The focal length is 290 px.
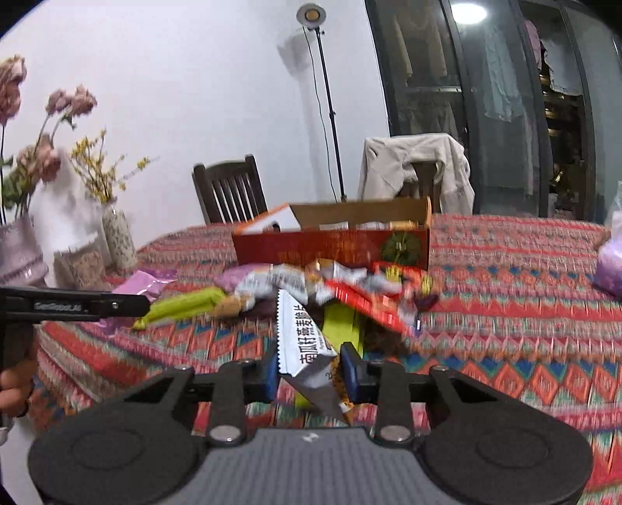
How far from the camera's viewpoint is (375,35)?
1.423 metres

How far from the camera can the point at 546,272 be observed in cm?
32.1

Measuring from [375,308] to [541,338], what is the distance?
0.178m

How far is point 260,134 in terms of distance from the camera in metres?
1.379

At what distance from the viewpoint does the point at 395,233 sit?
371mm

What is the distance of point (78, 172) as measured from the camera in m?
0.547

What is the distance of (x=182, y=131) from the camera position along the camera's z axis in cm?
90.7

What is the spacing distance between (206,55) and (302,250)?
116.6cm

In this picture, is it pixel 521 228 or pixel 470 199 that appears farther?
pixel 470 199

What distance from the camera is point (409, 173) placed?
1197mm

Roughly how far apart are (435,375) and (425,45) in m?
2.259

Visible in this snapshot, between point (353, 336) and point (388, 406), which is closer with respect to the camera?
point (388, 406)

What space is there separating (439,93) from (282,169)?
1.238 metres

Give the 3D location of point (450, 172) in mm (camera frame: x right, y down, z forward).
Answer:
(605, -473, 1103)

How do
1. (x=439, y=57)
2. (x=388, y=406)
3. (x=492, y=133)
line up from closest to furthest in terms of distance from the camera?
(x=388, y=406) < (x=439, y=57) < (x=492, y=133)

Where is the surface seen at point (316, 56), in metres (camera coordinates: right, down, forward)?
(0.028, -1.563, 1.568)

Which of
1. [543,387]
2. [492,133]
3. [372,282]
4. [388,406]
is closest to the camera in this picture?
[388,406]

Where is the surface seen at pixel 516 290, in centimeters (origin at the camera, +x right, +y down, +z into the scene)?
(25.7, 1.3, 29.9)

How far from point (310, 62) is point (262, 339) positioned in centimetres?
205.5

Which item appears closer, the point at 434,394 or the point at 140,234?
the point at 434,394

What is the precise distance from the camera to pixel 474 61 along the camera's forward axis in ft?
4.486

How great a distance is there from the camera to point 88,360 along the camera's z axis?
0.289 metres

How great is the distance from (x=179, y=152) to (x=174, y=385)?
3.514 feet
